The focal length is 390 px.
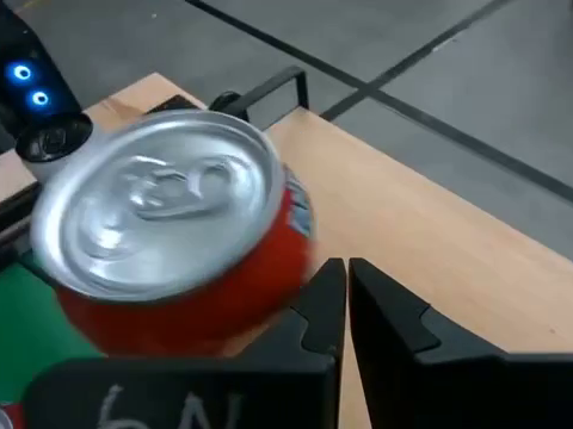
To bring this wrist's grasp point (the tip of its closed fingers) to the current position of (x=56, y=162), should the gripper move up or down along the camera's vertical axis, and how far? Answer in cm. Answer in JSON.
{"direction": "up", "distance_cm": 5.4}

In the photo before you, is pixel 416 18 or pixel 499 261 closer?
pixel 499 261

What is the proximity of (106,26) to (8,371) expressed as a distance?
2.807 meters

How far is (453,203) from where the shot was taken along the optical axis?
22.6cm

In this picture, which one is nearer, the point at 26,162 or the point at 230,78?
the point at 26,162

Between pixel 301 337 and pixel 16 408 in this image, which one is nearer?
pixel 301 337

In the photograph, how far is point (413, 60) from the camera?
6.611 ft

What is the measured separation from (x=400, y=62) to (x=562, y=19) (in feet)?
3.350

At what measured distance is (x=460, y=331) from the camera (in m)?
0.064

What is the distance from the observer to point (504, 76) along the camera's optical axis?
183.7 centimetres

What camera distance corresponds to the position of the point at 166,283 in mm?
96

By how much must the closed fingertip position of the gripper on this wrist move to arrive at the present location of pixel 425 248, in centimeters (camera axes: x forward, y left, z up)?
(10.3, -5.9, -0.1)

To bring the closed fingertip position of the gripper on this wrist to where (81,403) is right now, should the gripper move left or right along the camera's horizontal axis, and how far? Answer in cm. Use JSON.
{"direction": "left", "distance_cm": 3.7}

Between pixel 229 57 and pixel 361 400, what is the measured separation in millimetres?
2285

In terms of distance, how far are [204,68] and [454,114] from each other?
1.353 m

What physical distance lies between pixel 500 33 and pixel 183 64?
70.61 inches

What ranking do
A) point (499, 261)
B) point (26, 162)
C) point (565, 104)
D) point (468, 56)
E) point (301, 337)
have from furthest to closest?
point (468, 56) → point (565, 104) → point (26, 162) → point (499, 261) → point (301, 337)

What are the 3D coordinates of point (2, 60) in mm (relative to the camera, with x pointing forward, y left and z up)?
(1546, 1081, 591)

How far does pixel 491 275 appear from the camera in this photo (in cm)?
19.7

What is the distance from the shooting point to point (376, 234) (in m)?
0.220

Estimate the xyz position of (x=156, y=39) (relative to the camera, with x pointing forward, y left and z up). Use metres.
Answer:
(2.430, 0.794, 1.079)

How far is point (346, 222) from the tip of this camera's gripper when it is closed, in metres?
0.120

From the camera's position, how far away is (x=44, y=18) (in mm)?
2791

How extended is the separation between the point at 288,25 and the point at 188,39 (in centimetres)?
61.8

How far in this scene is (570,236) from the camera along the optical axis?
1.279 m

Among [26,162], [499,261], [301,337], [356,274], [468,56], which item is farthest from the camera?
[468,56]

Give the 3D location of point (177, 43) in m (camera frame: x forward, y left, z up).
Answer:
(2.373, 0.656, 1.035)
